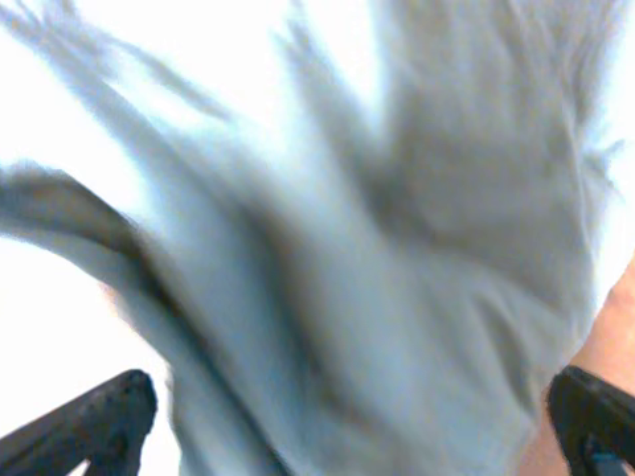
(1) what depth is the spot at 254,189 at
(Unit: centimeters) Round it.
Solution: ~23 centimeters
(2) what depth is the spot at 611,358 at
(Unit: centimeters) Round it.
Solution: ~24 centimeters
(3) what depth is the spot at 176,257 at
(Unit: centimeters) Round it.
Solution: ~23 centimeters
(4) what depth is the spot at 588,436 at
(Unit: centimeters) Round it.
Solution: ~8 centimeters
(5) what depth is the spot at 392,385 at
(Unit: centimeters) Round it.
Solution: ~24 centimeters
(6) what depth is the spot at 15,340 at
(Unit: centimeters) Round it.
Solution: ~24 centimeters
